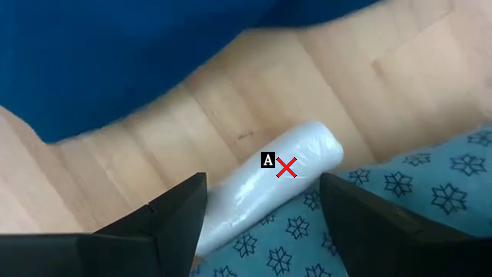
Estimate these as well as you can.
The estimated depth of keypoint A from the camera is 10 centimetres.
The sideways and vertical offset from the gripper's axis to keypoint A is 1 centimetre right and 1 centimetre up.
